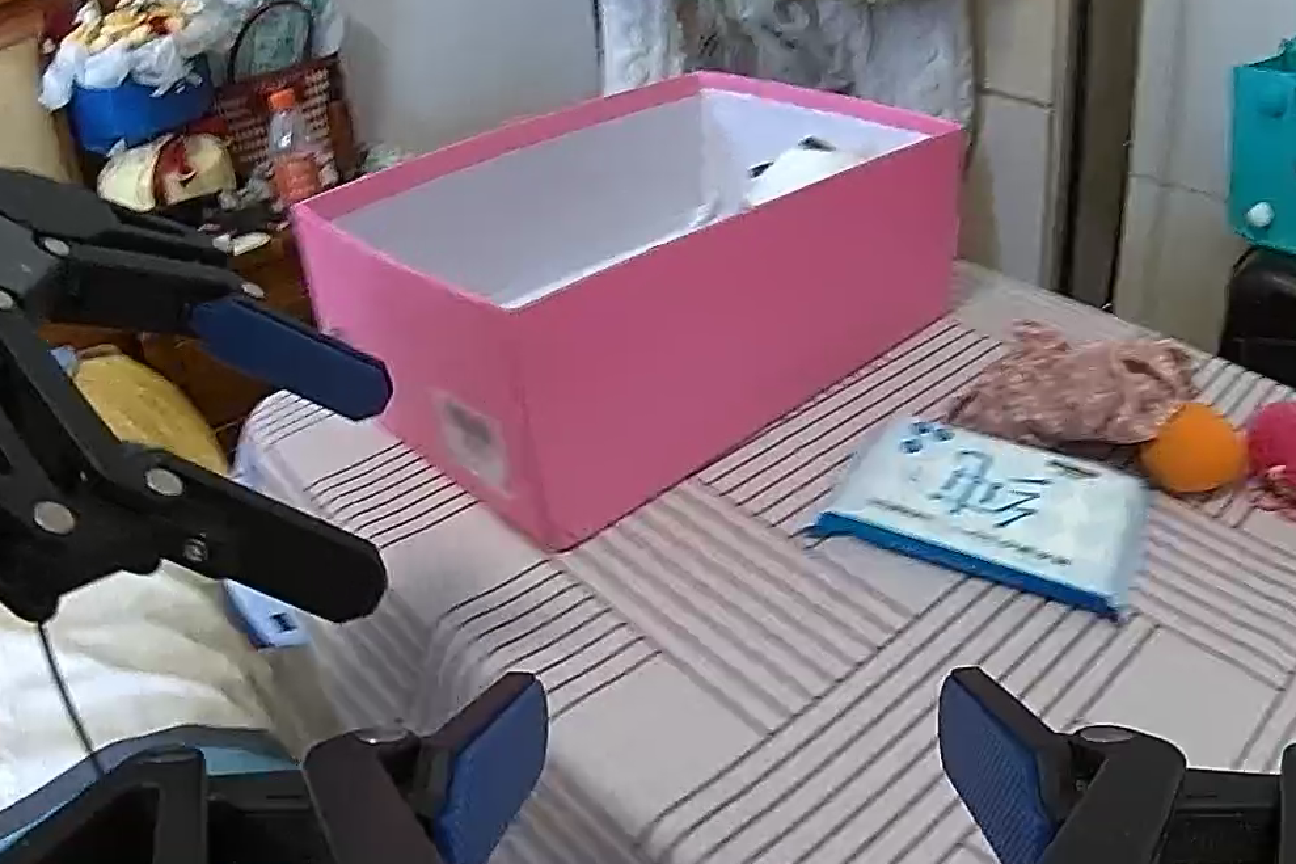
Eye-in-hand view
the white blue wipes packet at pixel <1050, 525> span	0.124 m
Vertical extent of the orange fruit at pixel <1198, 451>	0.037 m
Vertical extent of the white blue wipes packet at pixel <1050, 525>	0.018 m
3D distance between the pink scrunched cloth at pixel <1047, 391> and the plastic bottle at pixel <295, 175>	1.113 m
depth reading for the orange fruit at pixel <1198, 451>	0.386 m
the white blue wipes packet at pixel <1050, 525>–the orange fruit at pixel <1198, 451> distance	0.079 m
